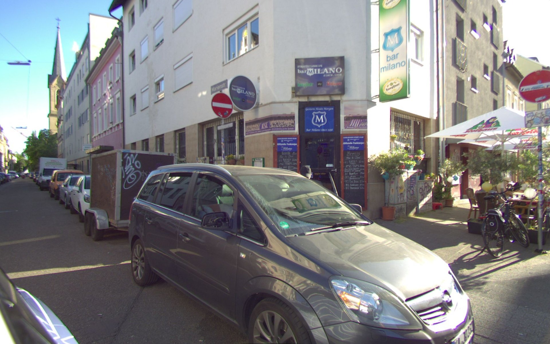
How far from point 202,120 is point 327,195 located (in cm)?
896

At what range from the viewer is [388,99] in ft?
26.3

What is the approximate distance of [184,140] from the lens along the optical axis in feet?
45.1

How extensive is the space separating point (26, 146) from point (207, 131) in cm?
8193

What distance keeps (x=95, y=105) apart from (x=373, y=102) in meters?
29.2

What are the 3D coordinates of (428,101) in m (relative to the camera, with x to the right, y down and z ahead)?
(5.92, -2.55, 10.73)

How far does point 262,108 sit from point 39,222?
27.5 feet

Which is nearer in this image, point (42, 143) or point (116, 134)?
point (116, 134)

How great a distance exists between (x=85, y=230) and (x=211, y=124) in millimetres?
5697

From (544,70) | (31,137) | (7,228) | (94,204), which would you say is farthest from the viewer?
(31,137)

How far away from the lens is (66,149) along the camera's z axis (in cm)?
4889

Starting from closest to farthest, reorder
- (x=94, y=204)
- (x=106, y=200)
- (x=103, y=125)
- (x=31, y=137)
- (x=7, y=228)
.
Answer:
(x=106, y=200), (x=94, y=204), (x=7, y=228), (x=103, y=125), (x=31, y=137)

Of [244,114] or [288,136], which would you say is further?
[244,114]

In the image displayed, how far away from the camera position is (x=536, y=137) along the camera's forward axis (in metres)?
10.9

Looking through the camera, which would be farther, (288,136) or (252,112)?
(252,112)

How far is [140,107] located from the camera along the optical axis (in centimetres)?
1749

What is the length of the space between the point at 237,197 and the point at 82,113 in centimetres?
3818

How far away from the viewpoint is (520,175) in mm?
5855

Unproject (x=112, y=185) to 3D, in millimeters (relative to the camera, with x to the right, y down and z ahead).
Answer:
(-3416, 302, 6171)

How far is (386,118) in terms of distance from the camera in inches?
339

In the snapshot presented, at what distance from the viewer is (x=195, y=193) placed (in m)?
3.14

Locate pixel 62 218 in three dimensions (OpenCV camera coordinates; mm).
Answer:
(-7474, 1657, 10255)

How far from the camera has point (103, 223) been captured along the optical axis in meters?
6.39
